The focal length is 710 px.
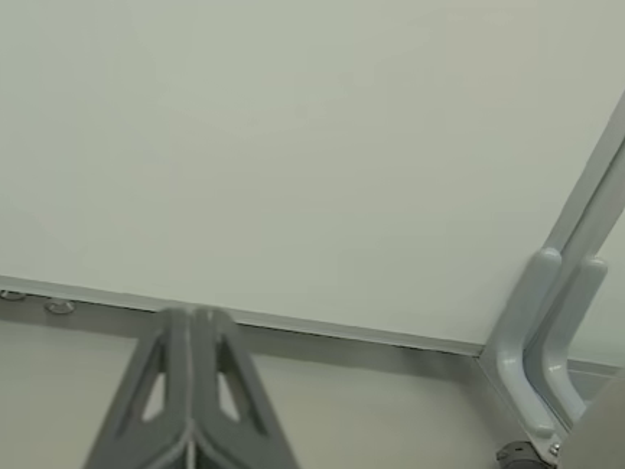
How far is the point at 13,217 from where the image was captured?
770 mm

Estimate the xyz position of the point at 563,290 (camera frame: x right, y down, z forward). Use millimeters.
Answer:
(316, 75, 982)

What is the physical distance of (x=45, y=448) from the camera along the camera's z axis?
2.278 feet

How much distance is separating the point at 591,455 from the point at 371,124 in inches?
15.73

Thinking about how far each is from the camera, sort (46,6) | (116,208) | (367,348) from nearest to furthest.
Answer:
1. (46,6)
2. (116,208)
3. (367,348)

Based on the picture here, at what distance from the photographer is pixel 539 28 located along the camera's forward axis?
2.680ft

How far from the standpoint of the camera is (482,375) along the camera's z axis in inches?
42.73

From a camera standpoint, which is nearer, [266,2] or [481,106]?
[266,2]

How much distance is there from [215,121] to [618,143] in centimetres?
47.2

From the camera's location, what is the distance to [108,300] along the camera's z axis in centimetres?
84.9

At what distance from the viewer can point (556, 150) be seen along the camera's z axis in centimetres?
89.3

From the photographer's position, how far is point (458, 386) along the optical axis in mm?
1043

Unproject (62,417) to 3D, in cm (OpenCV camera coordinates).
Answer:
(-27.3, 20.3, 74.0)

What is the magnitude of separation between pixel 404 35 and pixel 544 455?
50.0cm

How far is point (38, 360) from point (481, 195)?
567 mm

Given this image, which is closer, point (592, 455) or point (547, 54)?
point (592, 455)

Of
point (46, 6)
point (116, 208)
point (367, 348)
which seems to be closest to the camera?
point (46, 6)

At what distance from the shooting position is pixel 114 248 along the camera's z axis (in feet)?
2.689

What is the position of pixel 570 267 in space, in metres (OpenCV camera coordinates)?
(0.321, 0.045, 0.973)

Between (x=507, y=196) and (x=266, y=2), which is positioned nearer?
(x=266, y=2)

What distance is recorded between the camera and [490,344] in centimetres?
100.0

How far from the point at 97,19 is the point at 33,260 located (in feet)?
0.948

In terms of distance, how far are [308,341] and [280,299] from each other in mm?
150
